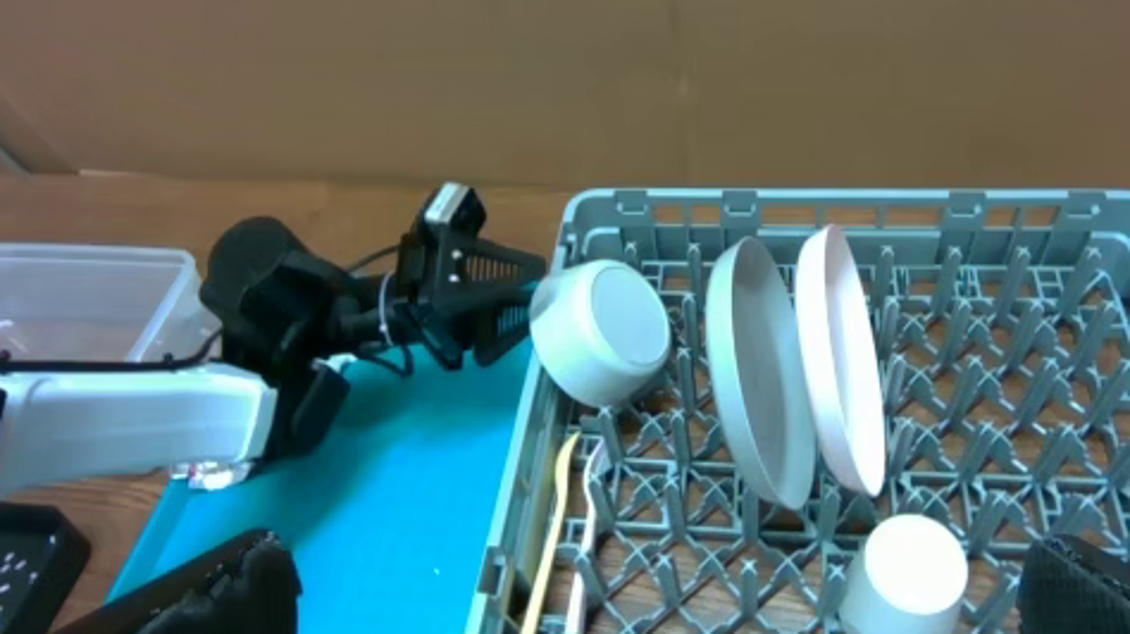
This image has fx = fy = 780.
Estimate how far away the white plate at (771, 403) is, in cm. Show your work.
True span: about 16.3 cm
Edge pixels: (736, 245), (777, 504)
Span in pixels = sqrt((777 - 736)^2 + (504 - 245)^2) = 262 px
Depth = focal length * true span / span in pixels = 780 * 16.3 / 262 = 48.5 cm
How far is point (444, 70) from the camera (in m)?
0.745
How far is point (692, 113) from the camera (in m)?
0.740
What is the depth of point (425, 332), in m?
0.549
